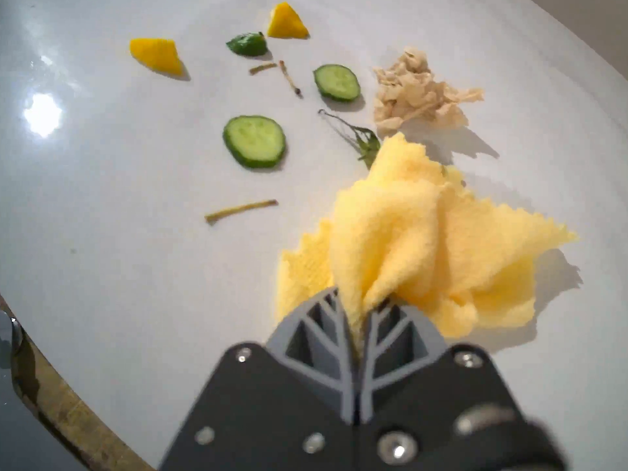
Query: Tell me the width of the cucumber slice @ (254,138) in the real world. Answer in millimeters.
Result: The cucumber slice @ (254,138): about 28 millimeters.
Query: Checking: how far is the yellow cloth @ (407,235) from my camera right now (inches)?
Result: About 3.9 inches.
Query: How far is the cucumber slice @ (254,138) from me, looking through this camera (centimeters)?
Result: It's 14.5 centimeters away.
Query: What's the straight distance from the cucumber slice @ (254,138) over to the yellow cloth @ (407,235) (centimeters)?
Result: Straight line: 8.9 centimeters.
